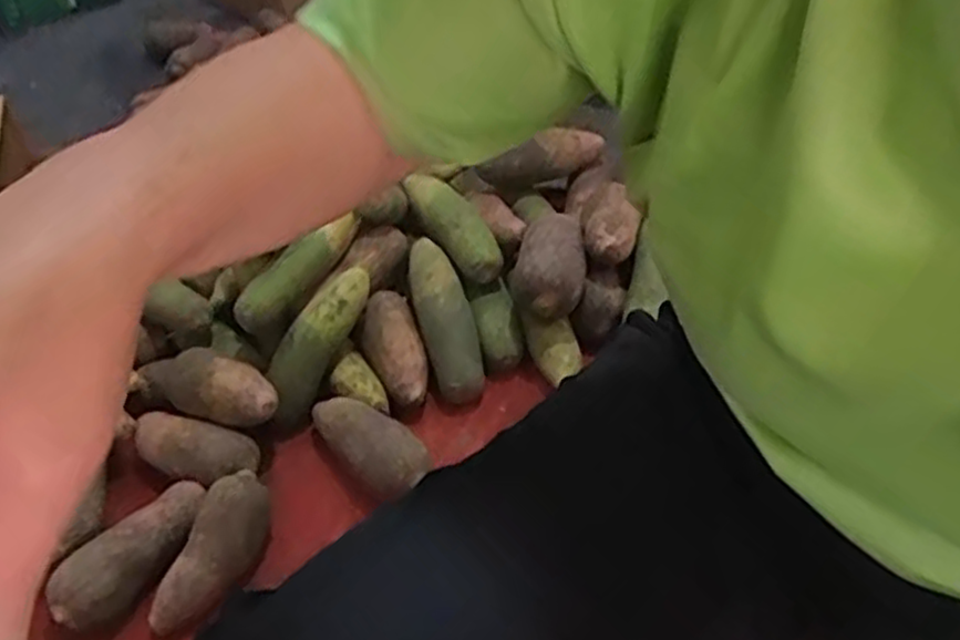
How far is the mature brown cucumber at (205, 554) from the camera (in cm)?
74.7
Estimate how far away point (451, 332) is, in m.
0.868
